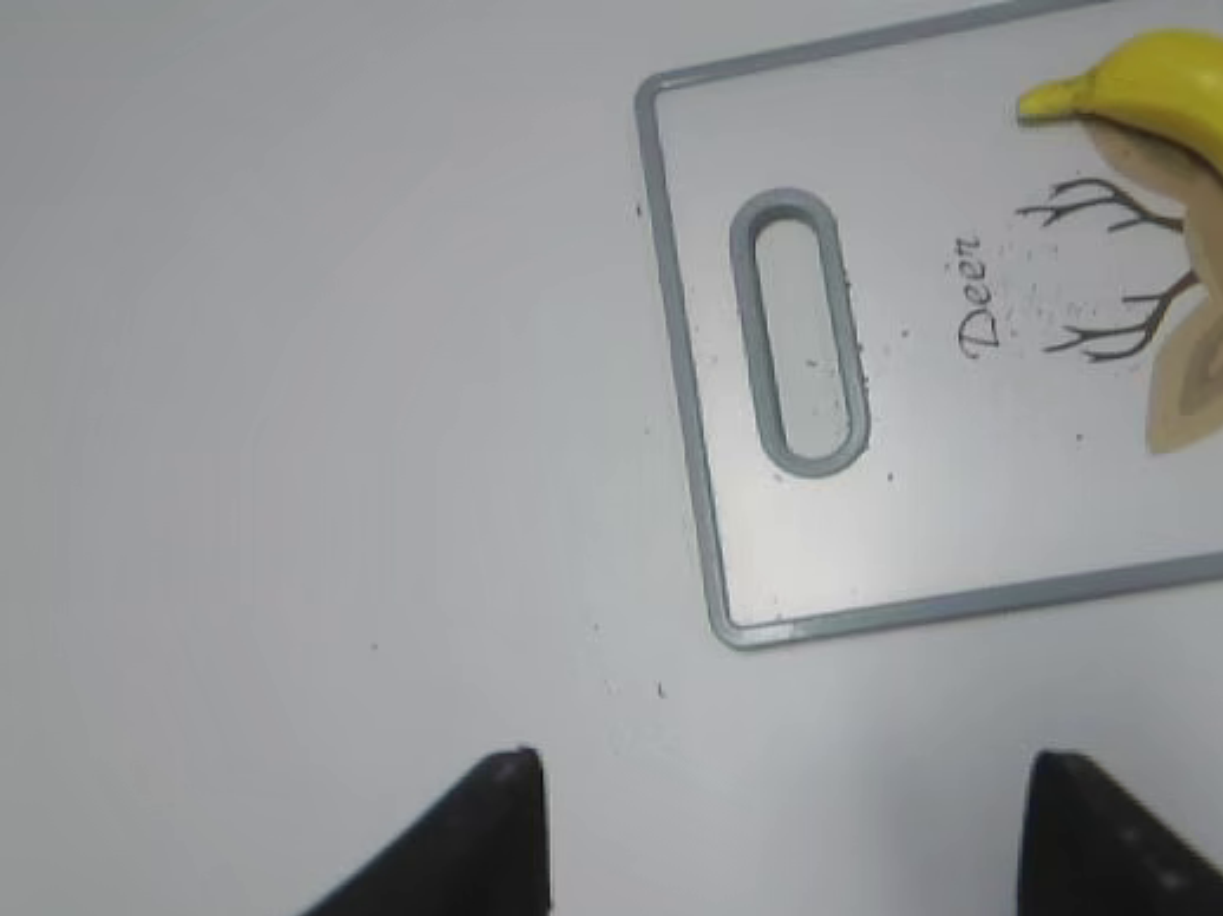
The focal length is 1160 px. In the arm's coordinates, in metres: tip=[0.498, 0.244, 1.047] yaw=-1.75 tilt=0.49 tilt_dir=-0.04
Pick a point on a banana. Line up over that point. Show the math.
Banana: pixel (1193, 88)
Where the gripper would land: (829, 725)
Error right in the picture ≈ 0.120 m
Error up in the picture ≈ 0.213 m
Picture right, in the arm's axes = (cos(yaw), sin(yaw)) = (cos(-1.75), sin(-1.75)) = (-0.178, -0.984)
Picture up, in the arm's axes = (-sin(yaw), cos(yaw)) = (0.984, -0.178)
Move = error right · picture right + error up · picture up = 0.120 · (-0.178, -0.984) + 0.213 · (0.984, -0.178) = (0.188, -0.156) m
Target = tip + move = (0.498, 0.244) + (0.188, -0.156) = (0.686, 0.088) m
Length of the move = √(0.188² + (-0.156)²) = 0.244 m
Lined up before moving (within 0.02 m)? 0.244 ≥ 0.02, so no
